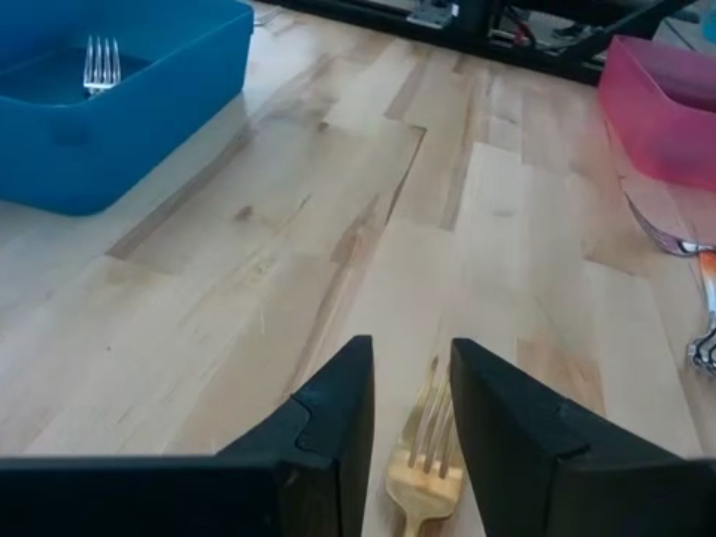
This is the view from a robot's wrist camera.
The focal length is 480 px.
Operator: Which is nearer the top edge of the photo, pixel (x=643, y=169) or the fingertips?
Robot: Pixel (x=643, y=169).
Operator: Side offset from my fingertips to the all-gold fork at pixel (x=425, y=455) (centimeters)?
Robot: 1.1 cm to the right.
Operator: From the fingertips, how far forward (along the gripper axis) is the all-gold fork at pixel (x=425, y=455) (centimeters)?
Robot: 5.4 cm.
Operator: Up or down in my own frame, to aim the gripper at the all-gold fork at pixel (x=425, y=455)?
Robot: Down.
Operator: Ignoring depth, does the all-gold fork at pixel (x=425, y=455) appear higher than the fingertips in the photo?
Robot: No.
